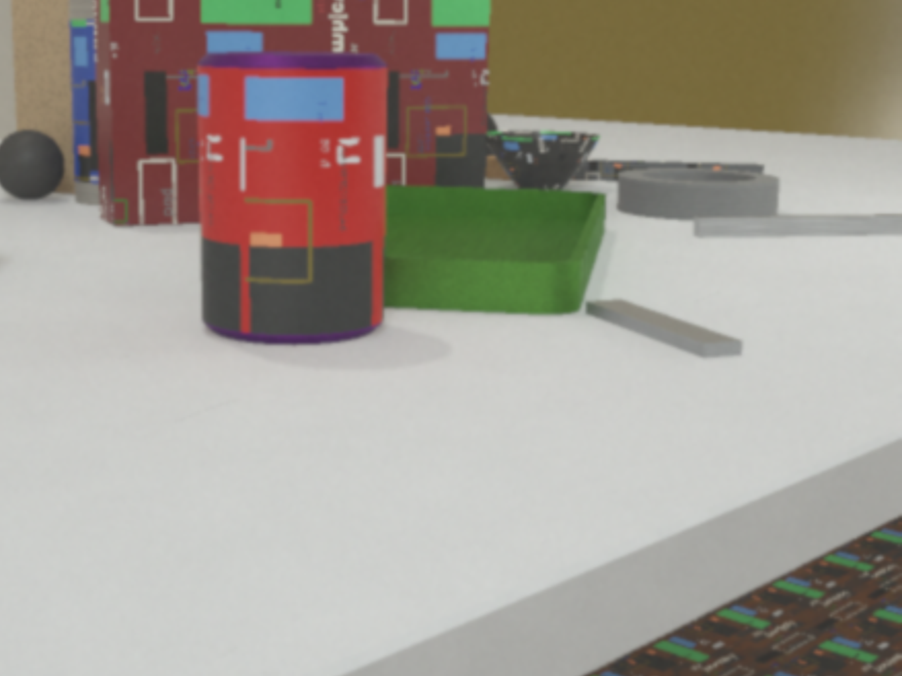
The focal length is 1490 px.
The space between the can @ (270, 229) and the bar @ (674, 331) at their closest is 9.3 centimeters.
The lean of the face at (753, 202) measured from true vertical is 0 deg.
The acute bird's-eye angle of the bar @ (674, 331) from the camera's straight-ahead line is 24 deg.
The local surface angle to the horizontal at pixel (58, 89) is 90 deg.
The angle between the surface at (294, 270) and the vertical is 0 deg.
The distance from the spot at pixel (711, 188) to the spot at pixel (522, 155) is 18.6 centimeters.
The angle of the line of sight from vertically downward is 78 deg.
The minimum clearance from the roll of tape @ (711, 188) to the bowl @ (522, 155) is 6.6 centimeters.
